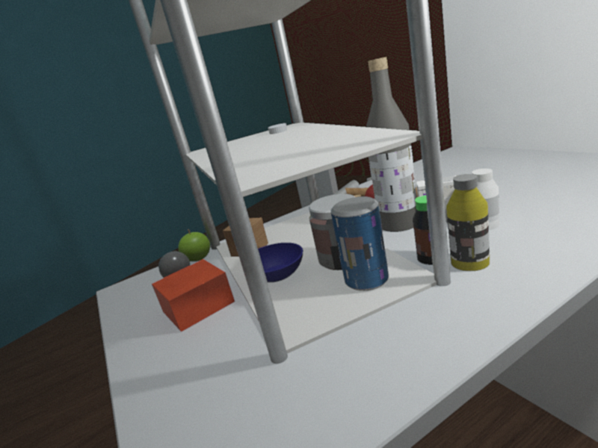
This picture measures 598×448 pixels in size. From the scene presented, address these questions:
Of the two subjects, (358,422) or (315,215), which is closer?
(358,422)

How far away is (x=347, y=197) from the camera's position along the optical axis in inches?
24.20

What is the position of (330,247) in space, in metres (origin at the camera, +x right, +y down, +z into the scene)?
(0.048, 0.037, 0.596)

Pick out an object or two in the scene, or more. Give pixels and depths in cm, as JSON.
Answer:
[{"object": "can", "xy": [360, 243], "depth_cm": 51.2}, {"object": "bottle", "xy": [393, 161], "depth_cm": 66.1}, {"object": "box", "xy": [193, 293], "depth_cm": 56.1}, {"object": "bowl", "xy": [280, 259], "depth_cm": 67.5}]

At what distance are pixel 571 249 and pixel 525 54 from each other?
60.1cm

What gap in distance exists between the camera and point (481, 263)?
21.13 inches

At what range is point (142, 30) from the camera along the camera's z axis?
2.199ft

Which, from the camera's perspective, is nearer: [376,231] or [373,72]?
[376,231]

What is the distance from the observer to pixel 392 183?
67.7cm

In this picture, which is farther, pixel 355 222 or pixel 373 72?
pixel 373 72

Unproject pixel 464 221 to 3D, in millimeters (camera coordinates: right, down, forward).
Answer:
(223, -4, 517)

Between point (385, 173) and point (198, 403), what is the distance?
46.3 cm

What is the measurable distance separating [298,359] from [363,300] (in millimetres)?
127

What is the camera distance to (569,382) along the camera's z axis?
3.748 ft

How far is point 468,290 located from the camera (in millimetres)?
505

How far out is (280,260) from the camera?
67.4 cm

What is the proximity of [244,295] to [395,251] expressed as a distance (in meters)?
0.26

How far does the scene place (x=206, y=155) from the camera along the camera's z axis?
0.67 m
